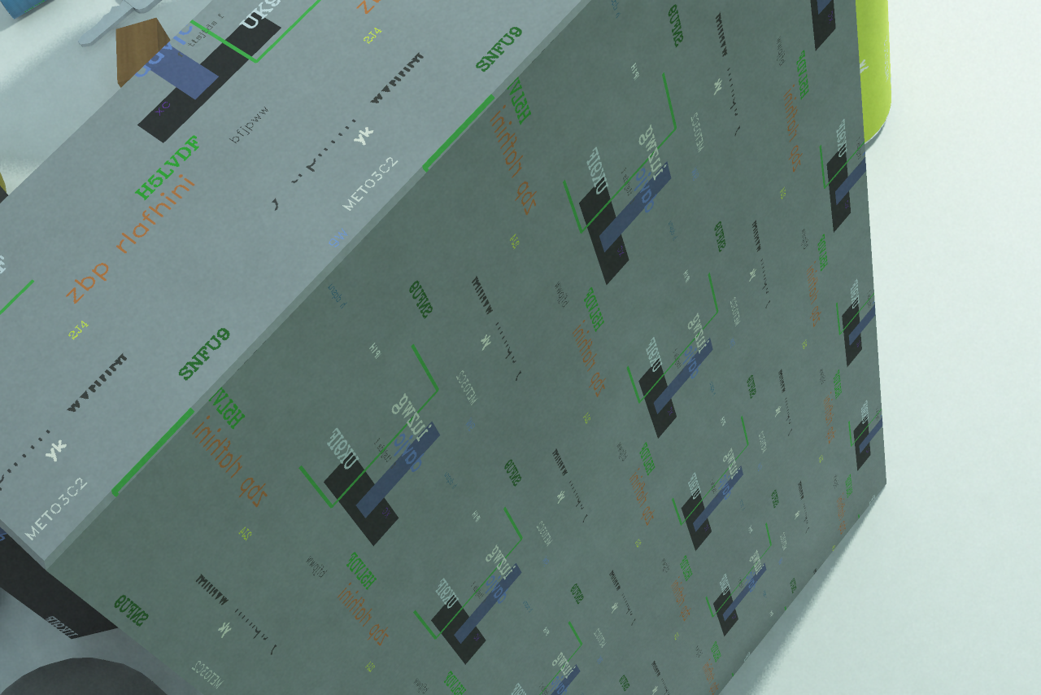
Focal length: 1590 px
Which has the lower depth value, the point at column 736, row 558 or the point at column 149, row 42?

the point at column 736, row 558

How far from the camera would you say the point at column 474, row 48 is?

about 24.8 cm

The point at column 372, row 63 closer than 20 cm to the lens? Answer yes or no.

no

From where the camera sits, does the point at column 768, row 270 lie nearer than the point at column 135, row 683? Answer yes or no.

yes

the depth at the point at column 181, row 448?

about 22.8 cm

